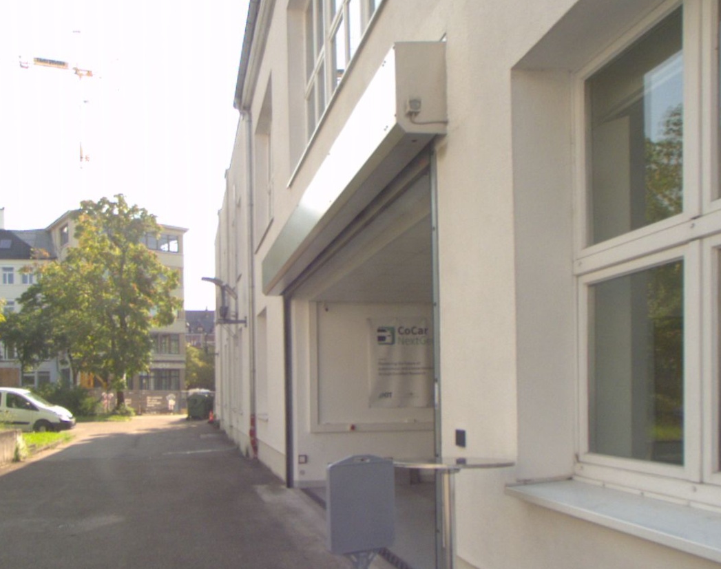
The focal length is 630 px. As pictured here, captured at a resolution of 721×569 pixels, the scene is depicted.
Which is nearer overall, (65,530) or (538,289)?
(538,289)

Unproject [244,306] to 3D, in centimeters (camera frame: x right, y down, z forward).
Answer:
(-303, 56, 1583)

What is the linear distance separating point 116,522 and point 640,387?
22.7 feet

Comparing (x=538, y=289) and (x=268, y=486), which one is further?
(x=268, y=486)

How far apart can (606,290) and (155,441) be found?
19.5 metres

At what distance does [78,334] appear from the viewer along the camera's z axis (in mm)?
36804

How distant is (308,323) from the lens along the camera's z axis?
10325 millimetres

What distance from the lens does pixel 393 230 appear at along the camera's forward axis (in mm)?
6083

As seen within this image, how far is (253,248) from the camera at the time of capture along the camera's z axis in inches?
584

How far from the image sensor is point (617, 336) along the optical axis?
347 cm

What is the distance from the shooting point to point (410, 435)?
1046 cm

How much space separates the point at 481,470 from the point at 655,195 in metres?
2.23

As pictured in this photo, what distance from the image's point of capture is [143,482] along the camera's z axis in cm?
1108

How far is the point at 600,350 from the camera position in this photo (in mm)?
3389

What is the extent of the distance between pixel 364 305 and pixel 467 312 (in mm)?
6483

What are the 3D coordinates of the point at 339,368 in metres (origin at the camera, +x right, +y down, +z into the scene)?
(-0.40, 1.39, 10.35)

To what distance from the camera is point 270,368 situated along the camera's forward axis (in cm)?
1203

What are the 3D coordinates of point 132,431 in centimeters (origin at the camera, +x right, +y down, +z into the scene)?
(-963, 609, 2464)

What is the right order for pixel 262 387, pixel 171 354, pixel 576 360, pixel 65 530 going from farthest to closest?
1. pixel 171 354
2. pixel 262 387
3. pixel 65 530
4. pixel 576 360

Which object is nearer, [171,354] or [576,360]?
[576,360]

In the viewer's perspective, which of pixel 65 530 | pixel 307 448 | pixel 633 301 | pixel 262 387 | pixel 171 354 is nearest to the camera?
pixel 633 301

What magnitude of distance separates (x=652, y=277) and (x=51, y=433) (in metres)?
23.1

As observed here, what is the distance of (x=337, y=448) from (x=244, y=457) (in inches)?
240
